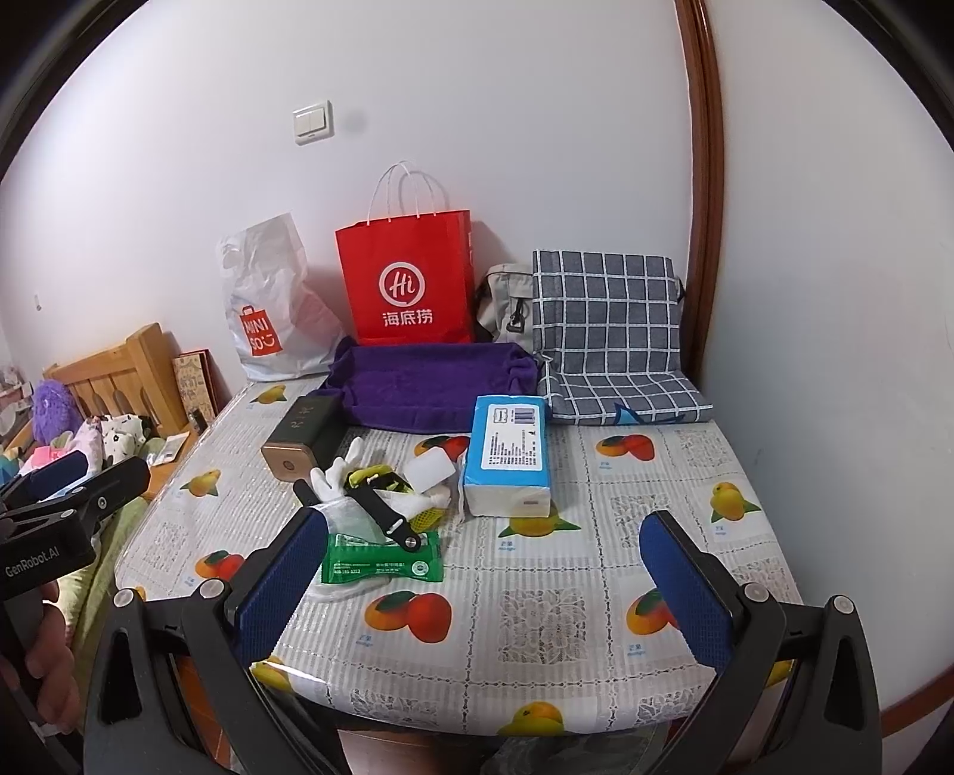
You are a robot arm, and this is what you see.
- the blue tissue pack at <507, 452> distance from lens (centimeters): 40
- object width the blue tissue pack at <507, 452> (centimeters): 9
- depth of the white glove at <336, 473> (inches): 15
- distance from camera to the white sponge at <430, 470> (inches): 15
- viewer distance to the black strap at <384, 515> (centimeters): 36
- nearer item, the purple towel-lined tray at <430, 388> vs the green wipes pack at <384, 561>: green wipes pack
